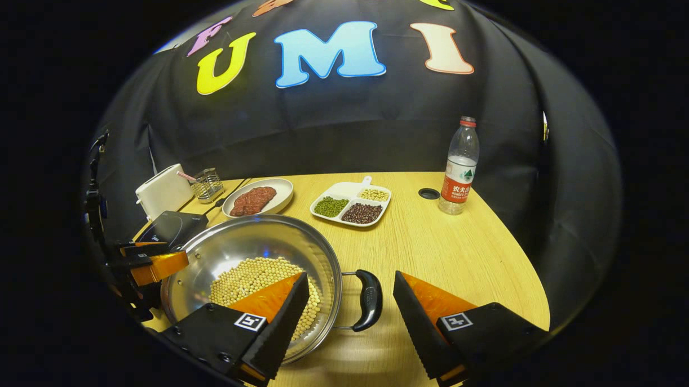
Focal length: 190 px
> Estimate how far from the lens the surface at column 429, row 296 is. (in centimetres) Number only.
9.0
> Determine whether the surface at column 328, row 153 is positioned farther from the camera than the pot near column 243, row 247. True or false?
True
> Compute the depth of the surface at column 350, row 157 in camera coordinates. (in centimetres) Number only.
58.6
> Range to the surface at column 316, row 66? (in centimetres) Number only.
43.6
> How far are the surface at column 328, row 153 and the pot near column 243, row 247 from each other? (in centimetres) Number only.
42.6
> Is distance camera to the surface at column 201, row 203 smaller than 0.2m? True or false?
False
